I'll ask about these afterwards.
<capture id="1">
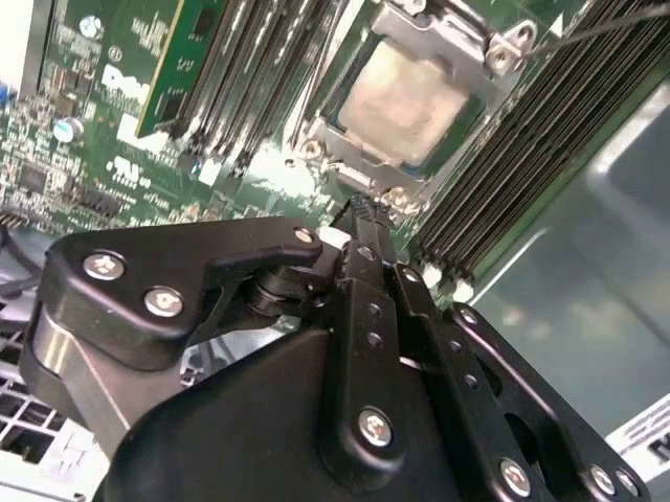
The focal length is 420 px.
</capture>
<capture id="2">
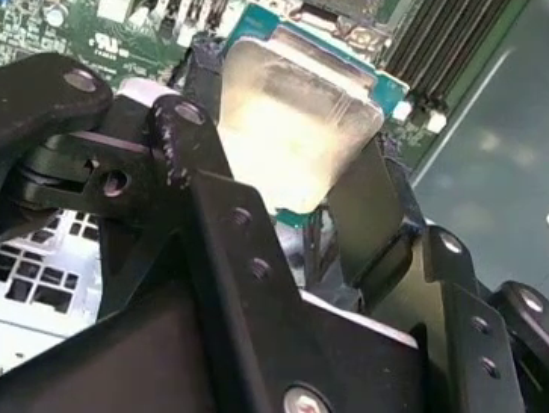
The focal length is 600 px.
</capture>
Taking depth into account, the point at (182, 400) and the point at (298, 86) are 9.0 centimeters apart.
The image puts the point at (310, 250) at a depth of 39.7 centimeters.
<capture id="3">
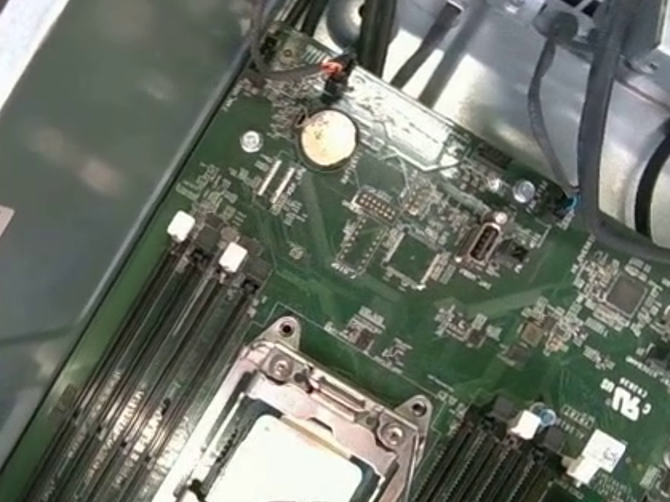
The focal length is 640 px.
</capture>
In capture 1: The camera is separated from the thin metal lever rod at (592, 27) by 16.0 centimeters.
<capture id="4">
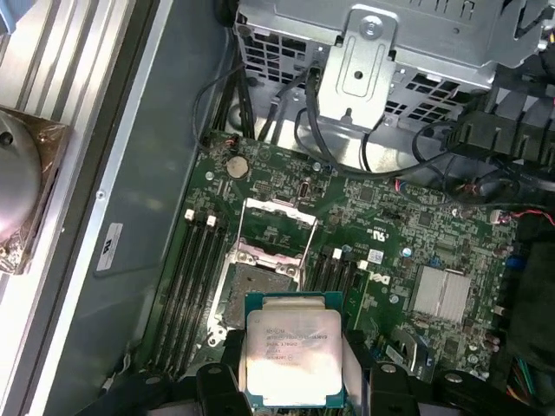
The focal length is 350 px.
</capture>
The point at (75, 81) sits 35.7 centimeters from the camera.
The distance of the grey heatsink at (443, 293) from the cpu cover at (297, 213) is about 14.7 centimeters.
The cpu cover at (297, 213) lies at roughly 31.4 centimeters from the camera.
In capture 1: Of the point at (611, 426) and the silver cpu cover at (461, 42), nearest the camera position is the point at (611, 426).
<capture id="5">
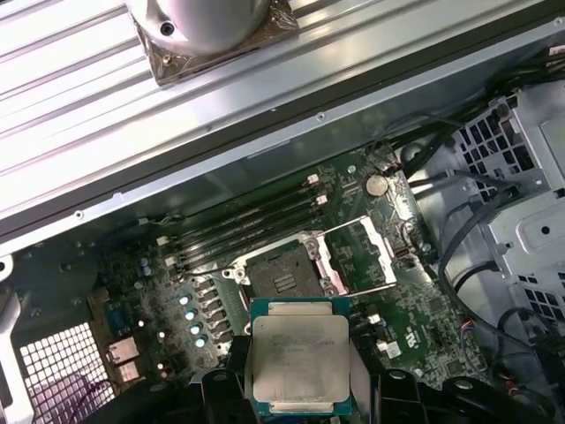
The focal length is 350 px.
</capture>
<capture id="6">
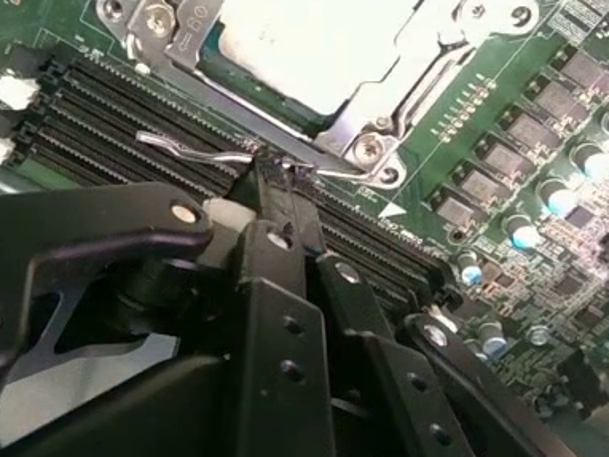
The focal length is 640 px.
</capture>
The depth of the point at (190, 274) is 10.7 centimeters.
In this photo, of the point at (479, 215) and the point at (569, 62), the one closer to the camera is the point at (569, 62).
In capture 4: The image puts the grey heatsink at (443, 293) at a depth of 30.1 centimeters.
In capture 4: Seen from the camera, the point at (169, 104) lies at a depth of 23.2 centimeters.
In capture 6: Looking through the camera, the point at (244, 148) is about 19.0 centimeters away.
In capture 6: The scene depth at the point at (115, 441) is 6.6 centimeters.
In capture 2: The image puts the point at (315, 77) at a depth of 13.9 centimeters.
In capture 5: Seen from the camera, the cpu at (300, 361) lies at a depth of 15.4 centimeters.
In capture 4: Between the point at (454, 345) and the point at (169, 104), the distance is 31.4 centimeters.
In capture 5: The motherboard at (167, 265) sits 31.3 centimeters from the camera.
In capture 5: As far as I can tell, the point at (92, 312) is 29.8 centimeters from the camera.
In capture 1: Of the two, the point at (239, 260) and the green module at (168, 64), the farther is the green module at (168, 64).
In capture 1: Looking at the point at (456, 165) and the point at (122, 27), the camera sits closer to the point at (122, 27).
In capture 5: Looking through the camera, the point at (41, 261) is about 22.4 centimeters away.
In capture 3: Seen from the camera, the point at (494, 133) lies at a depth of 25.6 centimeters.
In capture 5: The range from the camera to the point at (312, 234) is 32.4 centimeters.
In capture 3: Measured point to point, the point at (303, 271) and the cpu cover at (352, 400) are 4.9 centimeters apart.
